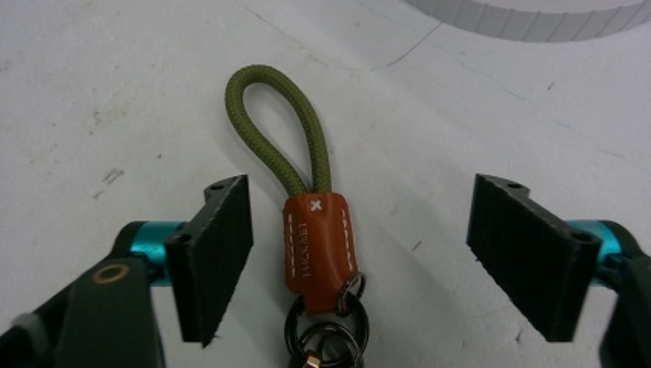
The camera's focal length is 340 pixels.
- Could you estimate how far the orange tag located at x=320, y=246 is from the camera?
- 0.111 m.
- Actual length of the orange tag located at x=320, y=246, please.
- 0.039 m.
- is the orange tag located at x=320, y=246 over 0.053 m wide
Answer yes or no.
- No.
